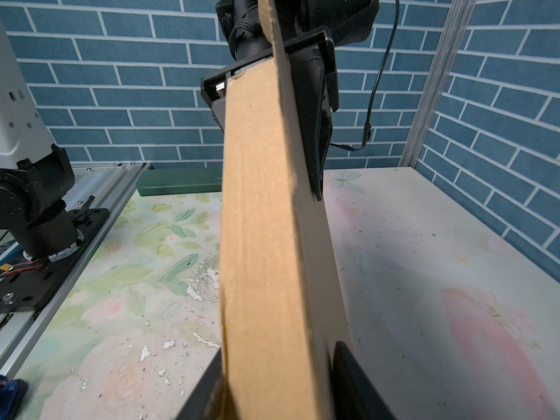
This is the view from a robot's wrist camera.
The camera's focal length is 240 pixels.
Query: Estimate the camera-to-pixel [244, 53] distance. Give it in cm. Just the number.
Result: 19.7
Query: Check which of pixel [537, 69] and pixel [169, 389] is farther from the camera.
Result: pixel [537, 69]
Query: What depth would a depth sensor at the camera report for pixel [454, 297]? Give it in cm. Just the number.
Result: 33.2
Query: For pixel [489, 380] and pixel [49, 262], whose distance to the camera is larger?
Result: pixel [49, 262]
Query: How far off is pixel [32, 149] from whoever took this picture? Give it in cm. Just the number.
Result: 28.0
